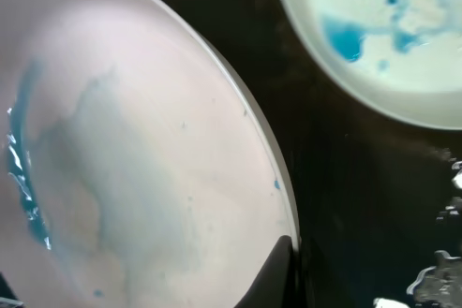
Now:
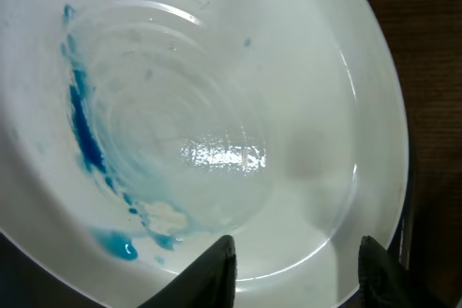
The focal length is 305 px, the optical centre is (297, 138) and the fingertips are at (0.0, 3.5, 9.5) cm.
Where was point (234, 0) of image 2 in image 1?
out of view
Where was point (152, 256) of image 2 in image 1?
[377, 59]
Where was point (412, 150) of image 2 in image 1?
out of view
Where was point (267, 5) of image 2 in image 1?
out of view
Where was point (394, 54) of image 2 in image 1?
out of view
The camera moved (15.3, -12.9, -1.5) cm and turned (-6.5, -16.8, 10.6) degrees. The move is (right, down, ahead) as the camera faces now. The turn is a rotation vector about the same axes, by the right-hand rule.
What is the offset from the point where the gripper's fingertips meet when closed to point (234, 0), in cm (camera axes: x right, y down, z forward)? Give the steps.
Match in image 1: out of view, so can't triangulate
Depth by eye ≈ 11.0 cm
Right of the camera = (x − centre x) × depth / focal length = (234 − 297) × 11.0 / 305 = -2.3 cm
Down from the camera = (y − centre y) × depth / focal length = (0 − 138) × 11.0 / 305 = -5.0 cm
Offset = (right, down, depth) − fingertips = (-2.3, -5.0, 11.0) − (0.0, 3.5, 9.5) = (-2.3, -8.5, 1.5) cm
Would the fingertips close on that exact spot? no
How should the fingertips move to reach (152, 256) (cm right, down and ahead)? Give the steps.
Match in image 1: (377, 59)
Lens distortion: small
With the camera's turn undone = (377, 59) rotated by (6.5, 16.8, -10.6) degrees = (466, -17)
Parallax in x = 466 − 152 = 314 px
Pixels from centre = 466 − 297 = 169 px
Depth = (focal length × move right − pixels from centre × move ahead) / parallax = (305 × 15.3 − 169 × (-1.5)) / 314 = (4666.5 − (-253.5)) / 314 = 4920 / 314 = 15.7 cm
Right of the camera = (x − centre x) × depth / focal length = (152 − 297) × 15.7 / 305 = -7.5 cm
Down from the camera = (y − centre y) × depth / focal length = (256 − 138) × 15.7 / 305 = 6.1 cm
Offset = (right, down, depth) − fingertips = (-7.5, 6.1, 15.7) − (0.0, 3.5, 9.5) = (-7.5, 2.6, 6.2) cm
Would the fingertips close on that exact spot? no
